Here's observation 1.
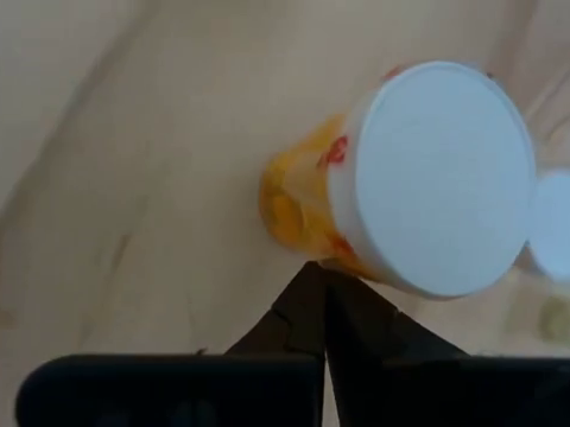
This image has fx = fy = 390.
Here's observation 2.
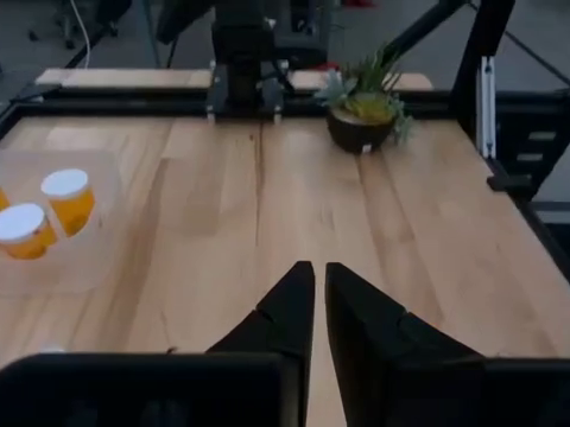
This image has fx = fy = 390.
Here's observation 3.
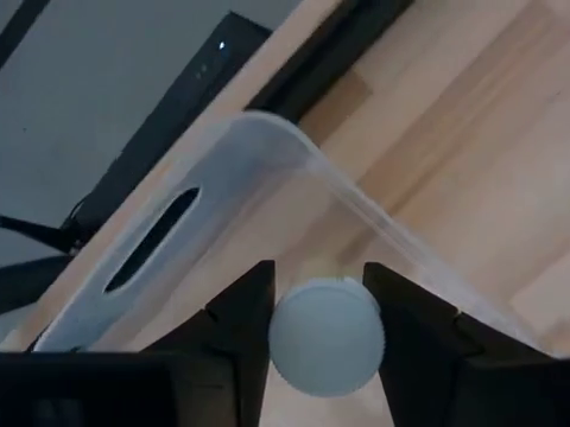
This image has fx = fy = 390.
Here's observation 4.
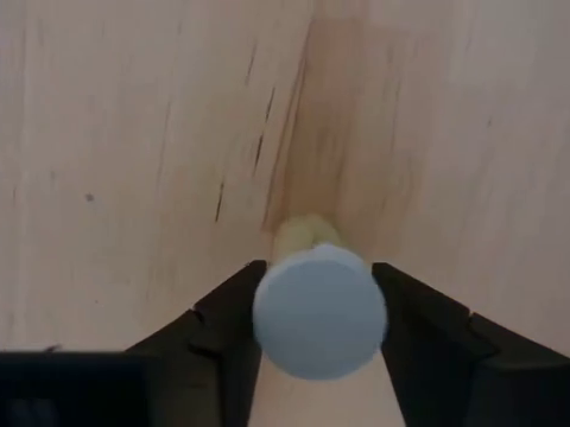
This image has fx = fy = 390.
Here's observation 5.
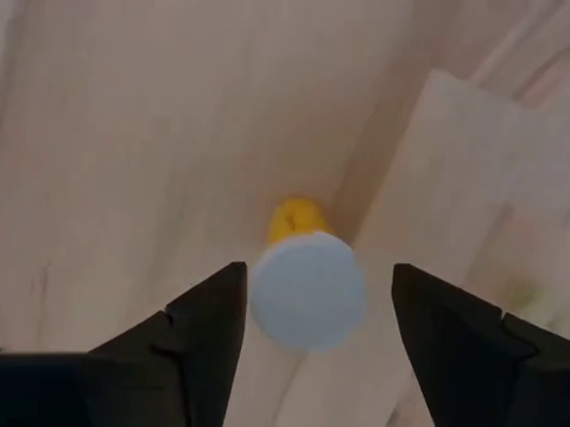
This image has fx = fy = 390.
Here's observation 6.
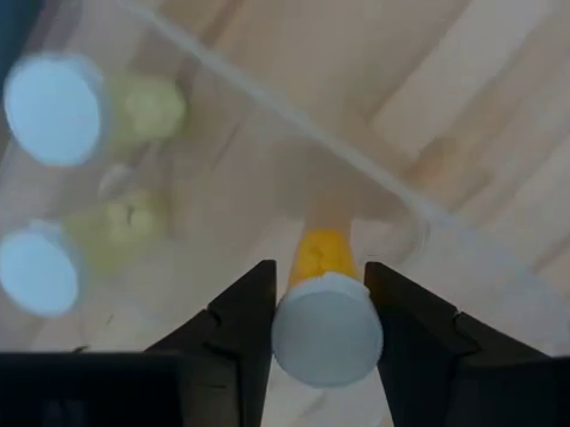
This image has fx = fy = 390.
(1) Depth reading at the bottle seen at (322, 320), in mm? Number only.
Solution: 81
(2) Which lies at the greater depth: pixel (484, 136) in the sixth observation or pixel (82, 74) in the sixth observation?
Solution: pixel (484, 136) in the sixth observation
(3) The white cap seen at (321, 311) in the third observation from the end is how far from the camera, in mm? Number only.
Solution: 70
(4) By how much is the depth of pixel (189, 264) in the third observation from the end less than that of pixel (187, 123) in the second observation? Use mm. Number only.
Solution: 481
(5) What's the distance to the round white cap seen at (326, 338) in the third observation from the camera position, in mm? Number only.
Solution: 77
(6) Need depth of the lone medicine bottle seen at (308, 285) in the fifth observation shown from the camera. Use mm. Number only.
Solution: 85
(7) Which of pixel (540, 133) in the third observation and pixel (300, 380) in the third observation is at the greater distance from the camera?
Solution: pixel (540, 133) in the third observation
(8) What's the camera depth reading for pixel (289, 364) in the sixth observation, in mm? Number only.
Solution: 83
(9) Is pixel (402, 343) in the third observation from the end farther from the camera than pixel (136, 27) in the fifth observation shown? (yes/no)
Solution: No
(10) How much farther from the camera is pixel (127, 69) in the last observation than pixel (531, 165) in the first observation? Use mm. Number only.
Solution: 67
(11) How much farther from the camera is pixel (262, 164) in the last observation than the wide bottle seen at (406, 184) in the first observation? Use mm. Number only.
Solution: 81
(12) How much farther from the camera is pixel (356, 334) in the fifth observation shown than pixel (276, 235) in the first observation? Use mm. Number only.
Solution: 29
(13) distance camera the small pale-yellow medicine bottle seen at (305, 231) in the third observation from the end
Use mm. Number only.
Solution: 120
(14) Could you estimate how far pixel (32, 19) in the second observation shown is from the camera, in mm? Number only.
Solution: 3253
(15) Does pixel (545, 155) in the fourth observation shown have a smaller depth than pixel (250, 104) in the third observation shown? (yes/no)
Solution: Yes
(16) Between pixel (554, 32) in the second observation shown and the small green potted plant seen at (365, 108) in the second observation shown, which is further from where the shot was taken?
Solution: pixel (554, 32) in the second observation shown
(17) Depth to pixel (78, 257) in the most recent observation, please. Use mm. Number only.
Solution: 104
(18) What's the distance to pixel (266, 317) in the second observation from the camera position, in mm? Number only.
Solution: 71
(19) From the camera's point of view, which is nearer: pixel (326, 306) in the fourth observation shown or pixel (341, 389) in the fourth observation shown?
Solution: pixel (326, 306) in the fourth observation shown
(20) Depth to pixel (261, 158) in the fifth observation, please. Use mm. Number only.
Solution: 140
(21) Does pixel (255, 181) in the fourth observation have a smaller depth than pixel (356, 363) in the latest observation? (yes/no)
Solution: No
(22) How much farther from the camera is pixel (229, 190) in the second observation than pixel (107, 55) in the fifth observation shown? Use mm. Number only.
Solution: 370
